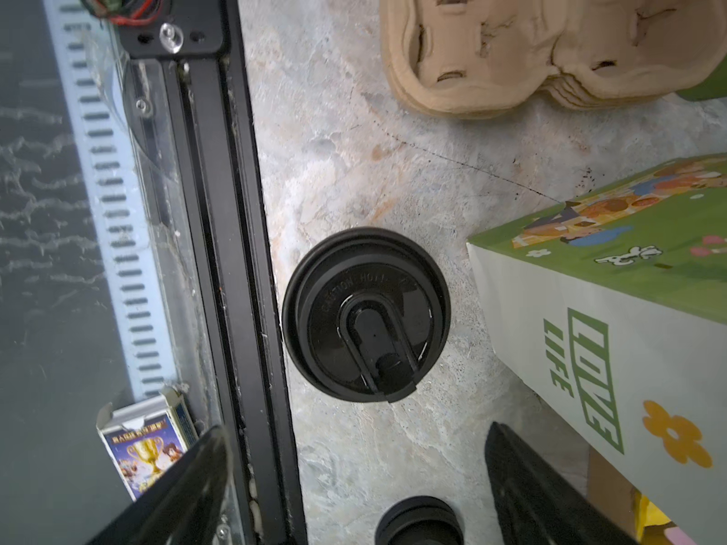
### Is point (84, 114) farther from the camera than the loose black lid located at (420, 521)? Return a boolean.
False

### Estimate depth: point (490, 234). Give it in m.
I'd estimate 0.262 meters.

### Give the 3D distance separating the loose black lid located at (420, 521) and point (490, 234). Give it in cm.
Close to 26.2 centimeters.

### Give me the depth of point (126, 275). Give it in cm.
Its depth is about 24.2 centimeters.

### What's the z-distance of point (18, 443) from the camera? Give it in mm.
Maybe 255 millimeters.

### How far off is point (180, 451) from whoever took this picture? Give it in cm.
25.2 centimeters or so.

